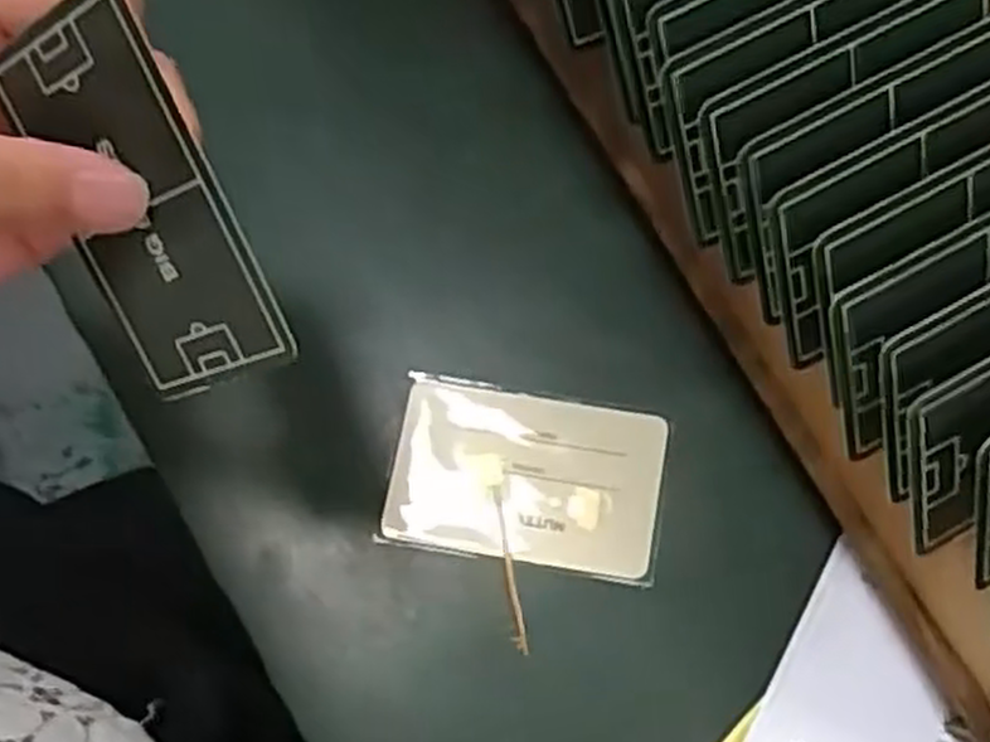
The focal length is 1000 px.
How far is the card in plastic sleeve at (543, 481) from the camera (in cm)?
32.0
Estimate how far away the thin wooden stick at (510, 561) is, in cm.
31.4
